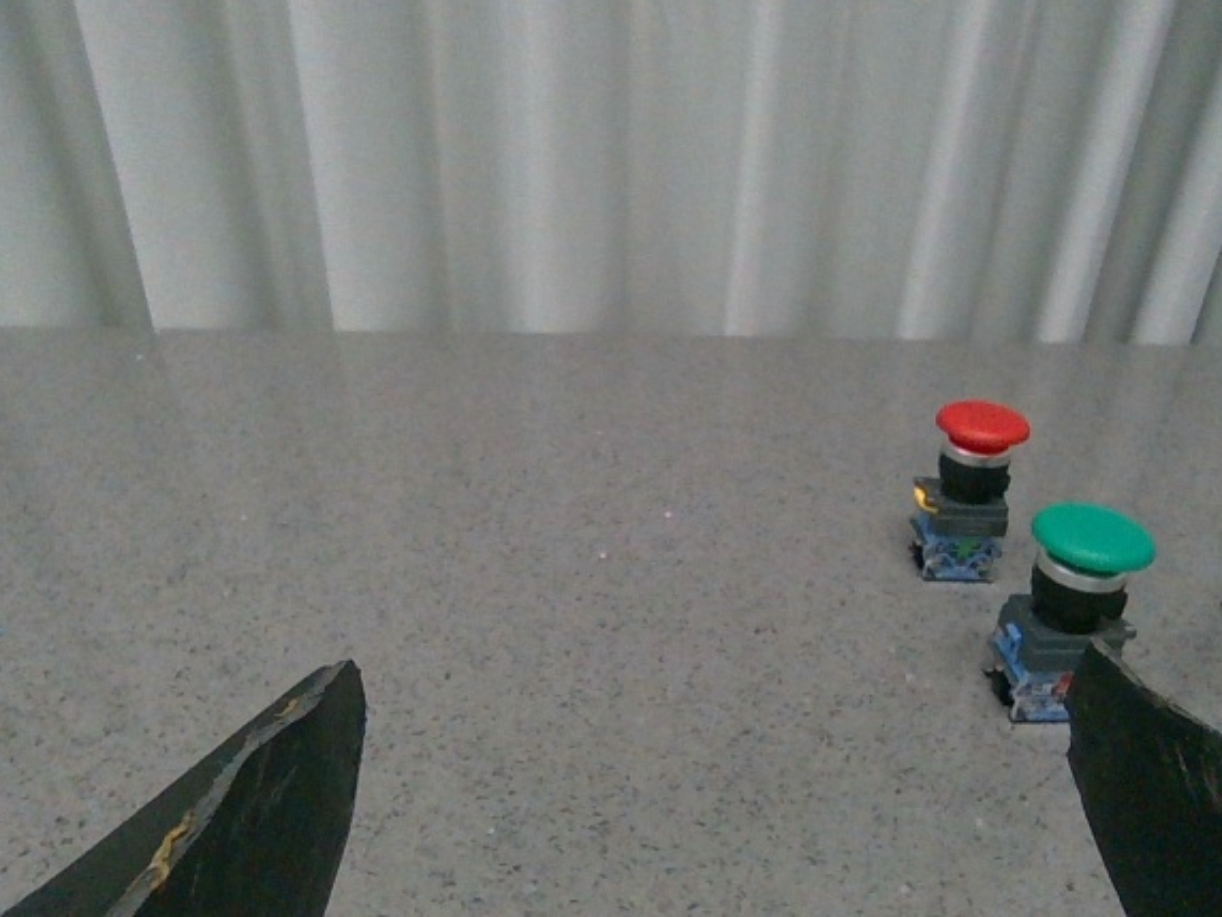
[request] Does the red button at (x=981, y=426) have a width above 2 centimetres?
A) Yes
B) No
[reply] A
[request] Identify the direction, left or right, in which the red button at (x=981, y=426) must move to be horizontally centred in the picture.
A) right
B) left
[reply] B
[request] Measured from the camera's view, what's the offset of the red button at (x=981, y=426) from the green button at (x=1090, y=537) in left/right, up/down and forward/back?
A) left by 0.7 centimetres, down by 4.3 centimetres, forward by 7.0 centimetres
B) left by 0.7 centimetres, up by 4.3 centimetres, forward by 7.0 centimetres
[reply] B
